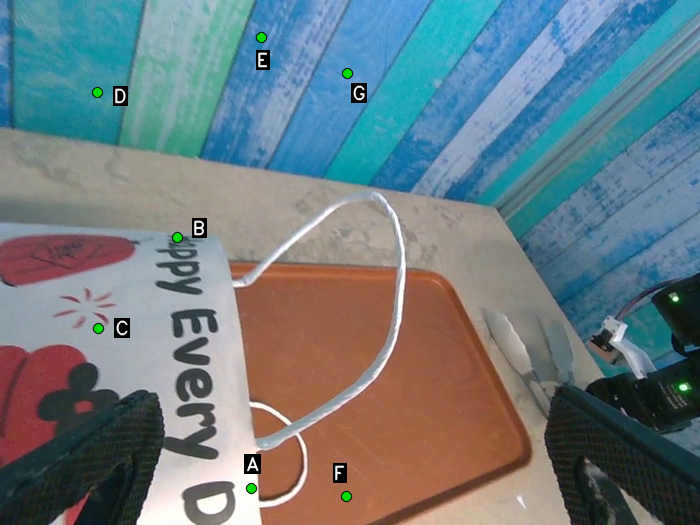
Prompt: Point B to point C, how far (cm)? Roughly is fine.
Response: 7cm

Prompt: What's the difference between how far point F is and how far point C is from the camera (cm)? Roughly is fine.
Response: 19cm

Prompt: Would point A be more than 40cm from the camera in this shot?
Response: Nope

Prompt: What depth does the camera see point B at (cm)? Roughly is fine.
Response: 23cm

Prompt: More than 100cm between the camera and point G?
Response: Nope

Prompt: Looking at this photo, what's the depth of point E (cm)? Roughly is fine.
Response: 45cm

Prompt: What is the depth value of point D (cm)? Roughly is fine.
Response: 43cm

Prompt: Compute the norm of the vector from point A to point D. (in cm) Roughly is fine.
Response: 43cm

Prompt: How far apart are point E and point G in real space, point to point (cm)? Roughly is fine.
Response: 12cm

